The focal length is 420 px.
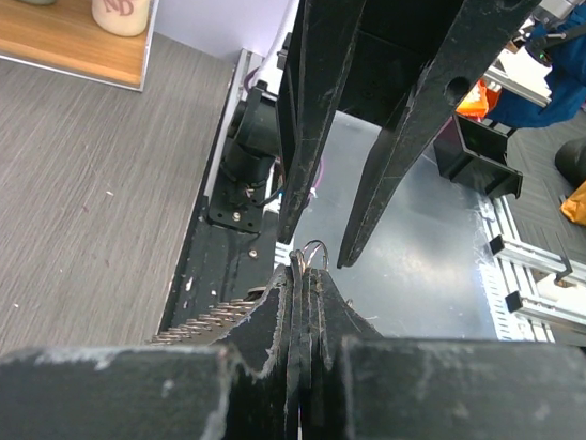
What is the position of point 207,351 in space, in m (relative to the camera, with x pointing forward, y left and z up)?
(0.034, 0.007, -0.011)

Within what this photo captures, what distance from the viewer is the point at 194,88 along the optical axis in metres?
0.671

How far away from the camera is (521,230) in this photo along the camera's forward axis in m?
2.344

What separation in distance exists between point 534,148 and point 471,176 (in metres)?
2.791

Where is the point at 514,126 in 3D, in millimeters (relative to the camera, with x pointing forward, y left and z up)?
(1477, -802, 337)

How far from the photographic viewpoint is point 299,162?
0.526 feet

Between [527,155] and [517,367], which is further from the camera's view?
[527,155]

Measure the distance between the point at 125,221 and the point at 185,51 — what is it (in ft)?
1.197

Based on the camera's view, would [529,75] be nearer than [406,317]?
No

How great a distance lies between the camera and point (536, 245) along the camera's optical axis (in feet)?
7.615

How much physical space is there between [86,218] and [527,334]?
0.649 metres

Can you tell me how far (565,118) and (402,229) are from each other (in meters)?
1.101

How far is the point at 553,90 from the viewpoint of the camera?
51.03 inches

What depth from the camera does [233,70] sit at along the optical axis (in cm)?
74.2

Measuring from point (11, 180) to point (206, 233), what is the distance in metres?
0.216

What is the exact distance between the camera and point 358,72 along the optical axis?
15.2 centimetres

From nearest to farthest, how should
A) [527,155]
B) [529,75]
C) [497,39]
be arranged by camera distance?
[497,39] < [529,75] < [527,155]

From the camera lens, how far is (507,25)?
0.131 metres

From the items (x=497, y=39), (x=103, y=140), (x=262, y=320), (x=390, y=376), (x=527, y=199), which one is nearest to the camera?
(x=390, y=376)

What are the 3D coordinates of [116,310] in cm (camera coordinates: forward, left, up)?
(42.6, 17.7, -9.1)

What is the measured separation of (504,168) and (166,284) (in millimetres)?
632

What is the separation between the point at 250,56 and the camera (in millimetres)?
776

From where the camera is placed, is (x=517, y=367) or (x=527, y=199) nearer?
(x=517, y=367)
